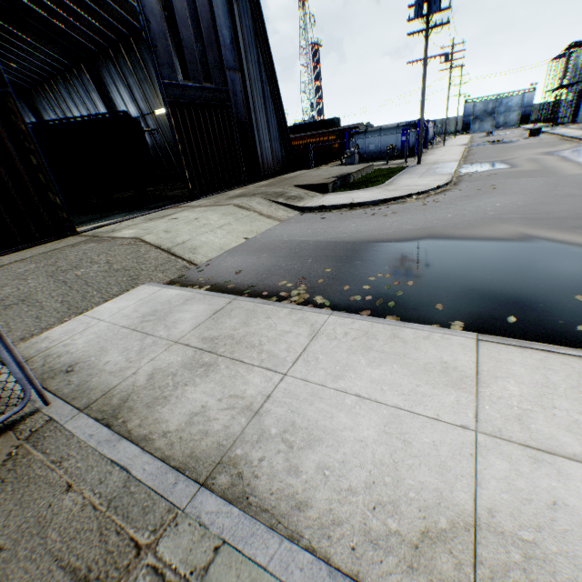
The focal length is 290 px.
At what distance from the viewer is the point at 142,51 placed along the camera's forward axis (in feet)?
73.5

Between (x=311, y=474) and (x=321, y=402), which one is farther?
(x=321, y=402)

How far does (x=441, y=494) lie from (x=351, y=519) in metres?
0.66

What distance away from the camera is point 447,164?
18500 millimetres

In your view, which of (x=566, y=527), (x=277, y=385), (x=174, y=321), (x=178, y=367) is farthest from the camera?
(x=174, y=321)

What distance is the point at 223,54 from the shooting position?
15.7 meters

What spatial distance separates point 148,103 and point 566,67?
49.4m

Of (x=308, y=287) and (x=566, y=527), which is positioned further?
(x=308, y=287)

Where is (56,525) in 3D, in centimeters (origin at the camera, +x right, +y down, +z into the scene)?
(-176, 176, 219)

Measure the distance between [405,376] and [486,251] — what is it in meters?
4.56

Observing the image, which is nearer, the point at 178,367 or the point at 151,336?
the point at 178,367

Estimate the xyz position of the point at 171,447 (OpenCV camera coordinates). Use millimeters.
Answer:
(-1091, 1431, 2654)

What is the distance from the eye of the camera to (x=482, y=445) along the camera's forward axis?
7.55 ft

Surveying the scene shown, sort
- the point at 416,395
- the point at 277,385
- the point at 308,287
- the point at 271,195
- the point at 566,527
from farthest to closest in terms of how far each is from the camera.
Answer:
the point at 271,195 → the point at 308,287 → the point at 277,385 → the point at 416,395 → the point at 566,527

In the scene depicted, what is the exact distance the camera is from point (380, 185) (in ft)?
47.1

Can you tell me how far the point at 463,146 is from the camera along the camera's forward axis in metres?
29.3

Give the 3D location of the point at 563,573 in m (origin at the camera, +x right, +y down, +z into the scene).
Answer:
(1.51, 1.56, 1.61)

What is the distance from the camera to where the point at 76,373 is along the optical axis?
12.7 ft

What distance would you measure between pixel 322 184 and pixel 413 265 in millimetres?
9870

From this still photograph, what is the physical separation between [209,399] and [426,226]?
7.48 m

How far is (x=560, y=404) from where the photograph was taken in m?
2.53

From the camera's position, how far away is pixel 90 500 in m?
2.32

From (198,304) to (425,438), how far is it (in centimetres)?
408
